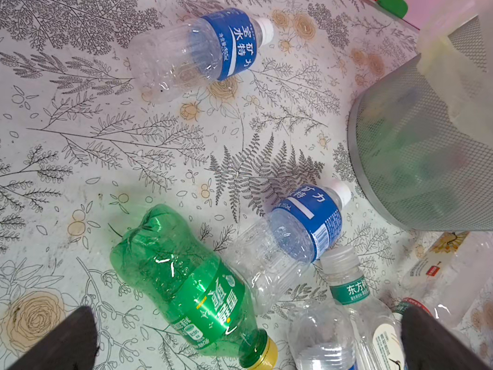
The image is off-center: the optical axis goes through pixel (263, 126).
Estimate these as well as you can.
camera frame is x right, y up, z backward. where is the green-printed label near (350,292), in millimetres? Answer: [104, -146, -331]
